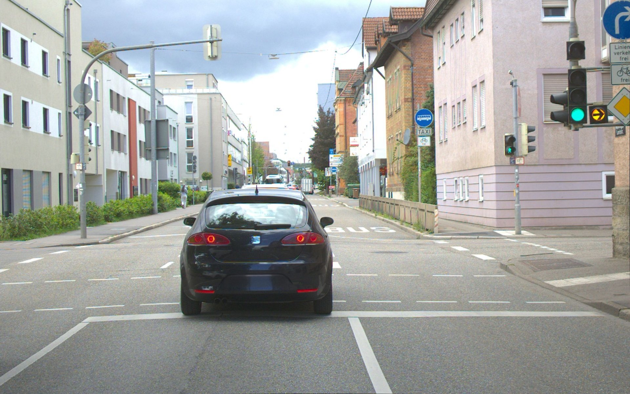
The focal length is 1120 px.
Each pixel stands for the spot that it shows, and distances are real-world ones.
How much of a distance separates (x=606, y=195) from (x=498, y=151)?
3.27 meters

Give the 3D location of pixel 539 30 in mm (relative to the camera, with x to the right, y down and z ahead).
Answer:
(6405, -4558, 31706)

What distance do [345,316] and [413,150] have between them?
45386mm

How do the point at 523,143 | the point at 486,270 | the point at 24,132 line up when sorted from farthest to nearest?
the point at 24,132, the point at 523,143, the point at 486,270

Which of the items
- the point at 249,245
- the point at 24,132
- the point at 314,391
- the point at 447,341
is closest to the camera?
the point at 314,391

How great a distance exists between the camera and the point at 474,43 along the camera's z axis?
3687 centimetres

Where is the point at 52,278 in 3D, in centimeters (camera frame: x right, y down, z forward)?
(-450, 146, 1937)

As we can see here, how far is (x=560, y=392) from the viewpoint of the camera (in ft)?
27.3

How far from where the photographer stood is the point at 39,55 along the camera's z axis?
53.2 m

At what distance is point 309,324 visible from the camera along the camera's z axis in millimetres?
12154

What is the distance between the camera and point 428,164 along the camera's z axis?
167 ft

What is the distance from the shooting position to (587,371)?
30.0 ft

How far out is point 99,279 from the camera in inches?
731

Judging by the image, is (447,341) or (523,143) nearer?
(447,341)

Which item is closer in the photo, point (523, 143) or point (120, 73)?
point (523, 143)

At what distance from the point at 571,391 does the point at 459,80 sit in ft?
107

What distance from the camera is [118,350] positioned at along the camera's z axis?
1064cm

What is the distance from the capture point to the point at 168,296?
15307 millimetres

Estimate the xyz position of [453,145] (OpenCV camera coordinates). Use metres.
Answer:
(5.29, -1.77, 42.40)

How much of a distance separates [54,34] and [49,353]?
48339 millimetres

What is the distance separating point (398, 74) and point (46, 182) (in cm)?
2200

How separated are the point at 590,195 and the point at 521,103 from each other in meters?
3.25

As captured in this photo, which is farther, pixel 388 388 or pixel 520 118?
pixel 520 118
